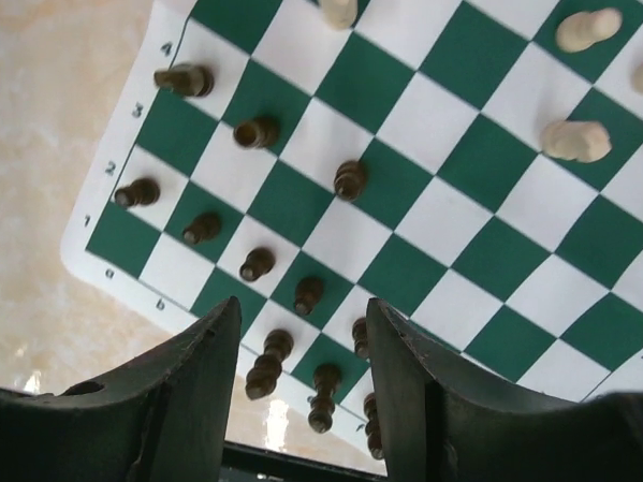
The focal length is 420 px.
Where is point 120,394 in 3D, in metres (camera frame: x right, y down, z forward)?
(-0.033, 0.025, 0.067)

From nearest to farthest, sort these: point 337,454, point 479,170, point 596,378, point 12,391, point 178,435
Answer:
1. point 178,435
2. point 479,170
3. point 596,378
4. point 337,454
5. point 12,391

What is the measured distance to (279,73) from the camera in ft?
0.704

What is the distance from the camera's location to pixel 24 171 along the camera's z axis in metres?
0.249

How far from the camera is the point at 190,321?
26.1cm

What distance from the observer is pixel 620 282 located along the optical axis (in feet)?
0.727

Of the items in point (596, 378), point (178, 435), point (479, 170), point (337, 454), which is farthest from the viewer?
point (337, 454)

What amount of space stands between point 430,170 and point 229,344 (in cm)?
14.3

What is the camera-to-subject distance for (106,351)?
0.276 metres

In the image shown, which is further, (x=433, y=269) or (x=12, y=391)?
(x=12, y=391)

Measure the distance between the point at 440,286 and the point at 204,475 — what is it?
0.171 meters

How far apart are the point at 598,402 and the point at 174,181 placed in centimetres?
23.3

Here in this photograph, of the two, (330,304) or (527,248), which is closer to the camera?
(527,248)

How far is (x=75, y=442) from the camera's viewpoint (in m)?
0.047

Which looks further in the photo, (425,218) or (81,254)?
(81,254)

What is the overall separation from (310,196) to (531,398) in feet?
0.574

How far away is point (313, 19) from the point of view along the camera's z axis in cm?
20.7

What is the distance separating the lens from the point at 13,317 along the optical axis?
0.913ft

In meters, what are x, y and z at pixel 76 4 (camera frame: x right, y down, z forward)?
(-0.130, -0.125, 0.221)

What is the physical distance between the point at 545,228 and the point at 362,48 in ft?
0.429

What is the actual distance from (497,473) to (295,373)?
0.709 ft

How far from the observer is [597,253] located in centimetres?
21.9

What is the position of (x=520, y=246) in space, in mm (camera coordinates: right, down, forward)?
(105, 3, 223)
